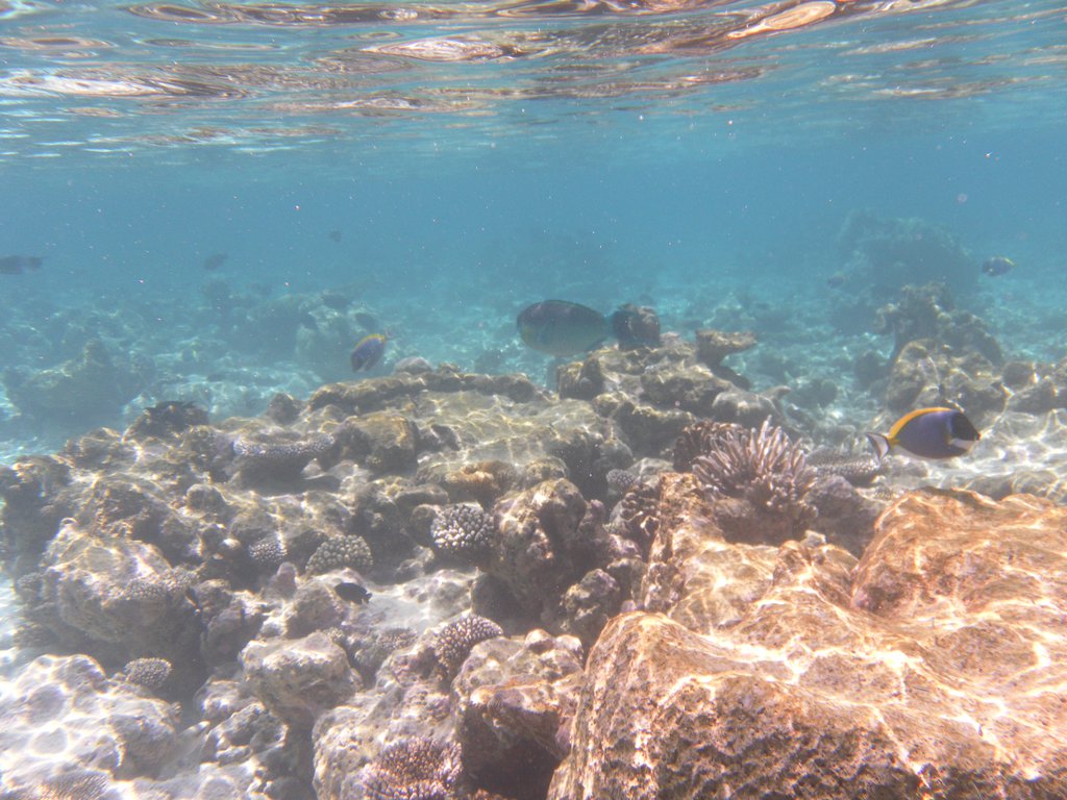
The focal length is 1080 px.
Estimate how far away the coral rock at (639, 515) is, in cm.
182.0
